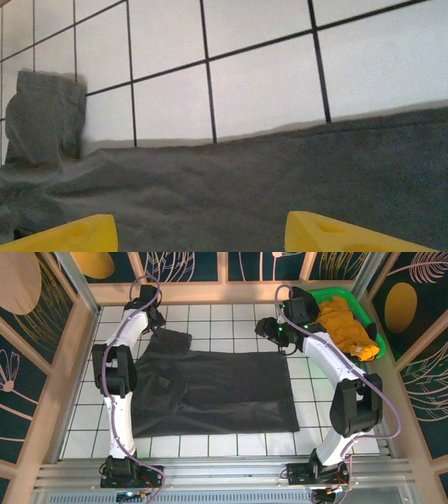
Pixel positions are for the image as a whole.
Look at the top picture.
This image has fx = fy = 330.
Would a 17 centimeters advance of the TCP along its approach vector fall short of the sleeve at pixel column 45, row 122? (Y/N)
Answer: Y.
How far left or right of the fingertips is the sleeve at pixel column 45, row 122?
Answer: 208 millimeters left.
